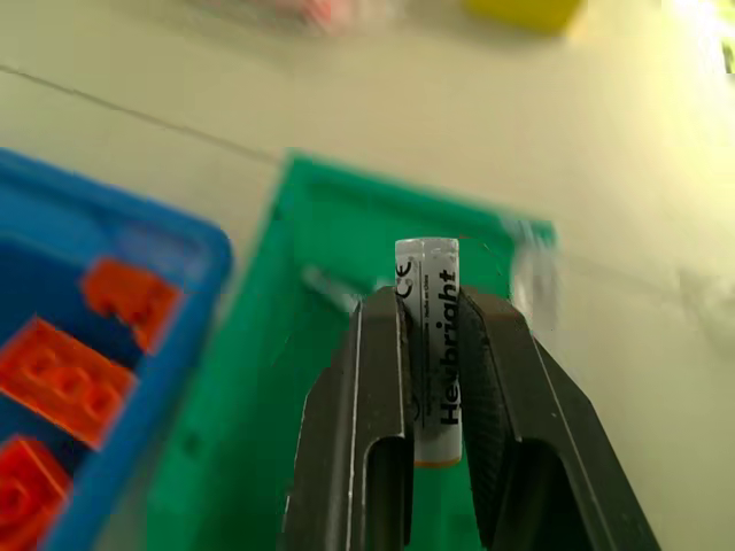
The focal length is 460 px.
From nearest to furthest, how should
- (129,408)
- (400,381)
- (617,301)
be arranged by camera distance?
1. (400,381)
2. (129,408)
3. (617,301)

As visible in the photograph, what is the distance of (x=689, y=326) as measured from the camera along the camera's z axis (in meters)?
0.274

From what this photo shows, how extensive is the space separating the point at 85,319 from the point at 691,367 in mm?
323

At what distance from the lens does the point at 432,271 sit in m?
0.091

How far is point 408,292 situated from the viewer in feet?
0.297

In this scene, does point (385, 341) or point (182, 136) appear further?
point (182, 136)

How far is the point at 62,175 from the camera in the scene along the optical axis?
0.620ft

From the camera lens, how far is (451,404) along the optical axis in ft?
0.288

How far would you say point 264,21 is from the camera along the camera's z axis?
1.142ft

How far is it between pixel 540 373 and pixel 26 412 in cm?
20.4

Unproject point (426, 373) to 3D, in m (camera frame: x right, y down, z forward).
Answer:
(0.013, 0.019, 0.088)

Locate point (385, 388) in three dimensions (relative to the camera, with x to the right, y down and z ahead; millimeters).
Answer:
(3, 16, 62)

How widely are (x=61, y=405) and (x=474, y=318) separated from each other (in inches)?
6.71

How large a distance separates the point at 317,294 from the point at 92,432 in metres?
0.111

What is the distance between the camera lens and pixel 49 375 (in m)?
0.179

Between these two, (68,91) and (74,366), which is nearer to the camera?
(74,366)

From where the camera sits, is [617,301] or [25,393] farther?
[617,301]

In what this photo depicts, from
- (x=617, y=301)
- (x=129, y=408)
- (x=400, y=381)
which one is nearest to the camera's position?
(x=400, y=381)

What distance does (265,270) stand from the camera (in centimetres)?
18.2

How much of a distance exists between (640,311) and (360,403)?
271mm

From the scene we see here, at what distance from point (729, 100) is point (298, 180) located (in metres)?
0.435

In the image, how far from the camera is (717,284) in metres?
0.294

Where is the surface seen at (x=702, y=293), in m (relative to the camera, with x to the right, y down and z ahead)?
(0.220, 0.012, 0.289)
